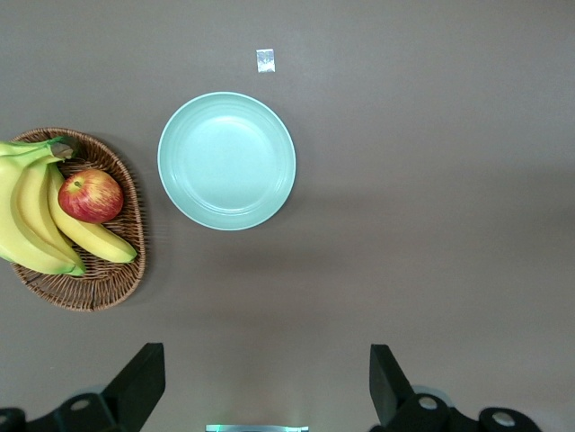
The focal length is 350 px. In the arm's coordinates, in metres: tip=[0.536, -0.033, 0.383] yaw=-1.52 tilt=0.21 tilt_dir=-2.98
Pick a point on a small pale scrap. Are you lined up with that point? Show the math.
Small pale scrap: at (266, 61)
Where the gripper would land: (277, 188)
Gap right in the image ≈ -0.011 m
Gap up in the image ≈ 0.178 m
Image right, in the arm's axes = (cos(yaw), sin(yaw)) = (cos(-1.52), sin(-1.52)) = (0.051, -0.999)
Image up, in the arm's axes = (-sin(yaw), cos(yaw)) = (0.999, 0.051)
Move = gap right · image right + gap up · image up = -0.011 · (0.051, -0.999) + 0.178 · (0.999, 0.051) = (0.177, 0.020) m
Goal = tip + move = (0.536, -0.033) + (0.177, 0.020) = (0.713, -0.013) m
Length of the move = √(0.177² + 0.020²) = 0.178 m
Lined up (within 0.02 m)? 0.178 ≥ 0.02, so no
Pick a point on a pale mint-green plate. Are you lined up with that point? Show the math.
Pale mint-green plate: at (226, 161)
Where the gripper would land: (277, 188)
Gap right in the image ≈ -0.074 m
Gap up in the image ≈ 0.040 m
Image right, in the arm's axes = (cos(yaw), sin(yaw)) = (cos(-1.52), sin(-1.52)) = (0.051, -0.999)
Image up, in the arm's axes = (-sin(yaw), cos(yaw)) = (0.999, 0.051)
Move = gap right · image right + gap up · image up = -0.074 · (0.051, -0.999) + 0.040 · (0.999, 0.051) = (0.036, 0.076) m
Goal = tip + move = (0.536, -0.033) + (0.036, 0.076) = (0.572, 0.043) m
Length of the move = √(0.036² + 0.076²) = 0.084 m
Lined up (within 0.02 m)? 0.084 ≥ 0.02, so no
